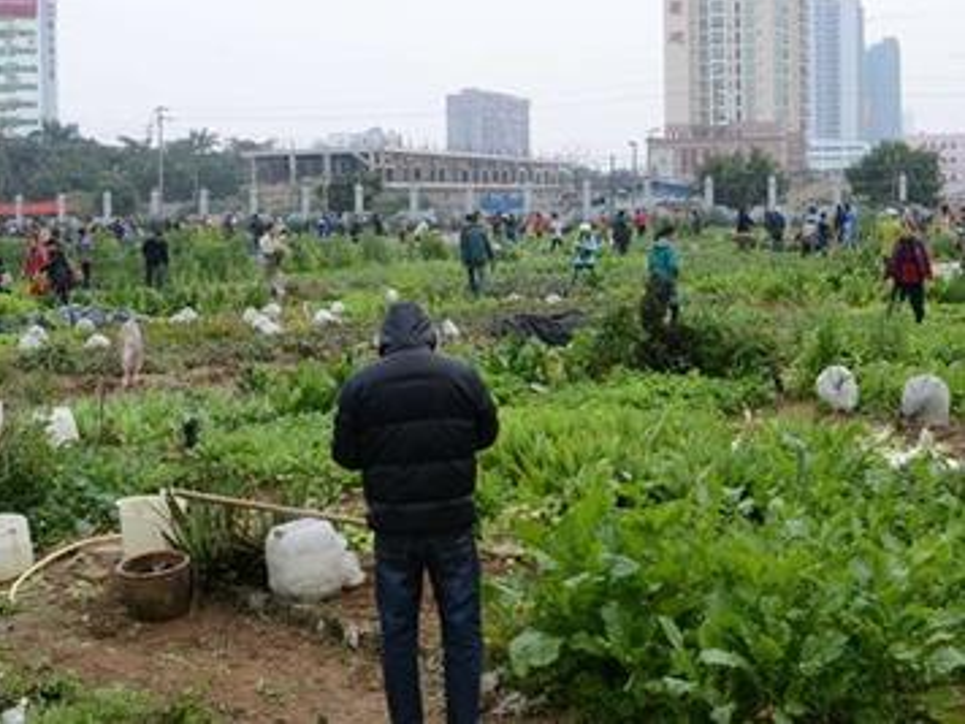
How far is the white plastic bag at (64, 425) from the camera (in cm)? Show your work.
Opposite edges: (62, 405), (62, 446)
Physical size ≈ 29.9 cm
Size in the image = 446 − 405 = 41 px
Focal length ≈ 1480 px
Distance from the camera = focal length × physical size / size in the image = 1480 × 29.9 / 41 = 1079.3 cm
